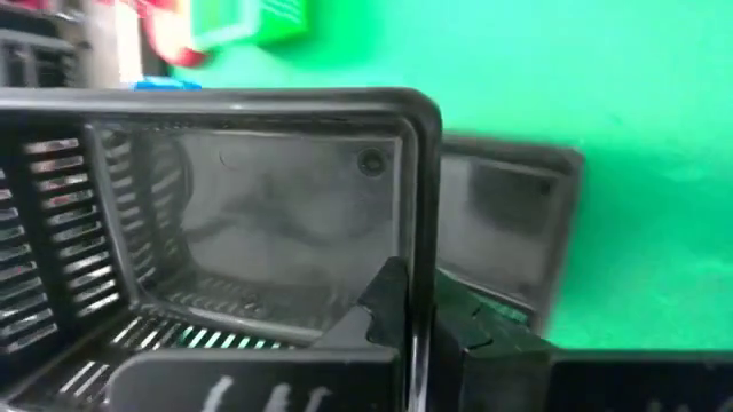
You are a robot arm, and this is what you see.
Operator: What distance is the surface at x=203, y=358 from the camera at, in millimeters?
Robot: Around 35 mm.
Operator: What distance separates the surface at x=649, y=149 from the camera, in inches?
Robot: Around 7.2 in.
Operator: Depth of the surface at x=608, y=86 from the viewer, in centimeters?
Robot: Around 19.2 cm.
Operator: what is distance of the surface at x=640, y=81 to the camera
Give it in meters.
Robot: Around 0.183 m.
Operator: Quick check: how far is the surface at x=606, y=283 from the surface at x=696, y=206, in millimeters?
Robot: Around 56 mm.
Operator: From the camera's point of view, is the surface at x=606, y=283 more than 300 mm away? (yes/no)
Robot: No.
